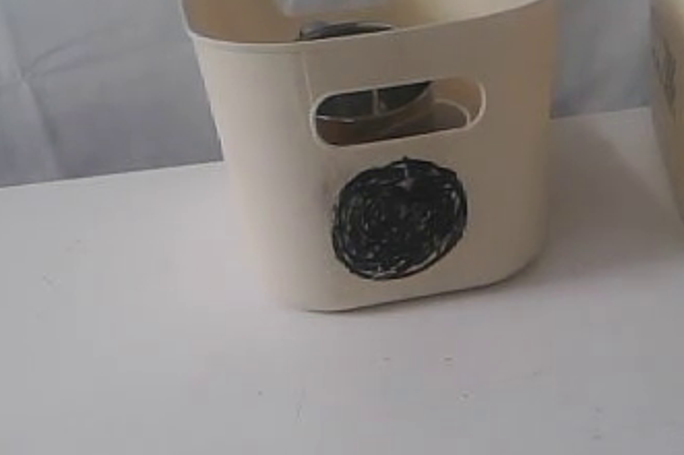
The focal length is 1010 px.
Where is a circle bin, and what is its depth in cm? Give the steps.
Location: (364, 216)
Endpoints: (219, 134), (551, 87)
Size in pixels = sqrt((551 - 219)^2 + (134 - 87)^2) = 335 px
Actual size ≈ 15.8 cm
Distance = focal length * actual size / size in pixels = 1010 * 15.8 / 335 = 47.6 cm
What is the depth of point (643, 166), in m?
0.647
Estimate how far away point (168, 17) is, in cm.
73.2
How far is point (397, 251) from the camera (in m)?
0.501
